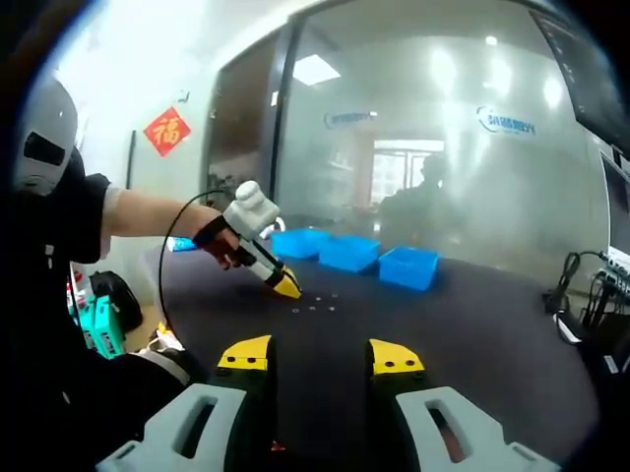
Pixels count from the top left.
### the depth at the surface at (471, 236)? I need it in centimetres. Leave out the unit.
58.9

### Calculate the distance from the surface at (188, 164) to the surface at (281, 137). I need it in centimetres. Leave out the unit.
102.1

### How far from the camera would you say the surface at (188, 164) is? I need it in centimetres. Leave out the unit.
140.2

